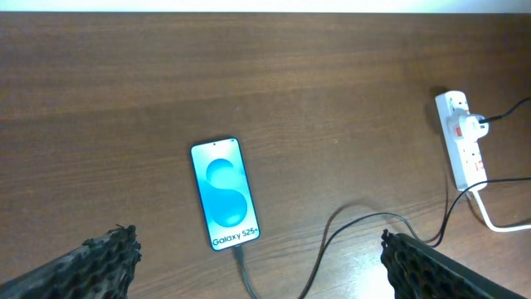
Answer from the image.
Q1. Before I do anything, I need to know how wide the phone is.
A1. 7.4 cm.

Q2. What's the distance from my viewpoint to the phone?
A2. 40.2 cm.

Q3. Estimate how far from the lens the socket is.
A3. 55.2 cm.

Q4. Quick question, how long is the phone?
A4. 15.7 cm.

